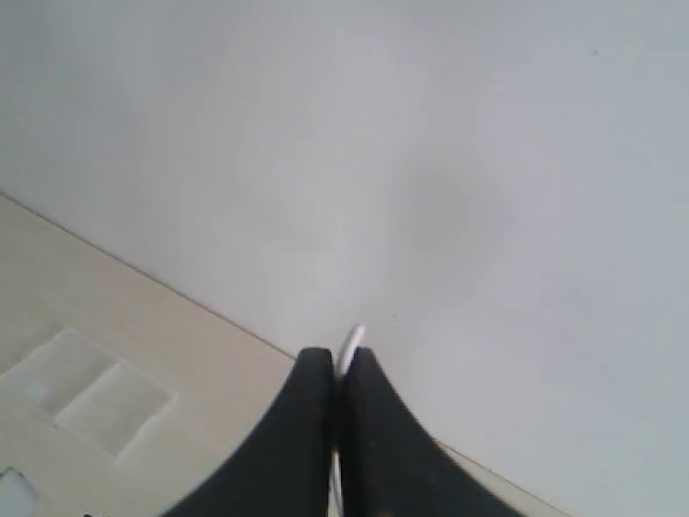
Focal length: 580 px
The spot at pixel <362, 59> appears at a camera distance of 542 mm.
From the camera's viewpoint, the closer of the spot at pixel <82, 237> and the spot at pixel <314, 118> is the spot at pixel <314, 118>.
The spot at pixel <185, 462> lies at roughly 697 mm from the camera.
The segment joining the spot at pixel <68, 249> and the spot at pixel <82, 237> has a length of 32 mm.
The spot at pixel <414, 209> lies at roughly 608 mm from the camera.
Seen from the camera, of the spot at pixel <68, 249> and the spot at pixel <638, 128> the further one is the spot at pixel <68, 249>.
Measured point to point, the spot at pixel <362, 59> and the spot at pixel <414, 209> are 163 mm apart.
